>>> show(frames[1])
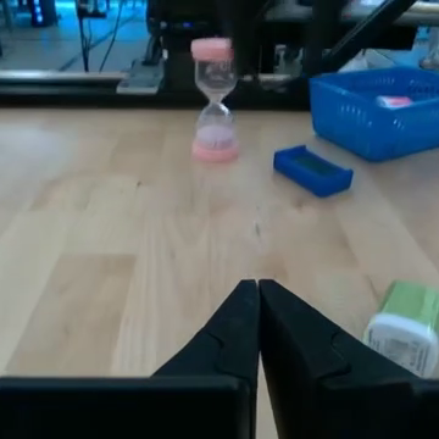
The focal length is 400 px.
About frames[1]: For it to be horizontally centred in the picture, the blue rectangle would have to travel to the left.
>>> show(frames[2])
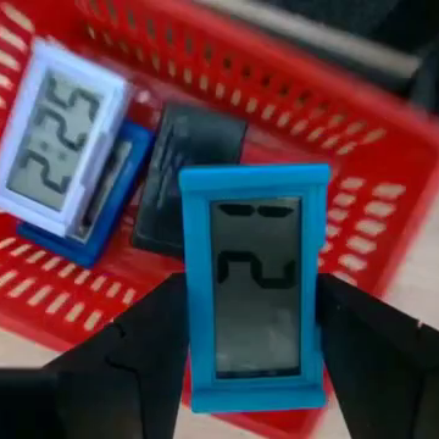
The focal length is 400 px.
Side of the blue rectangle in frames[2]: right.
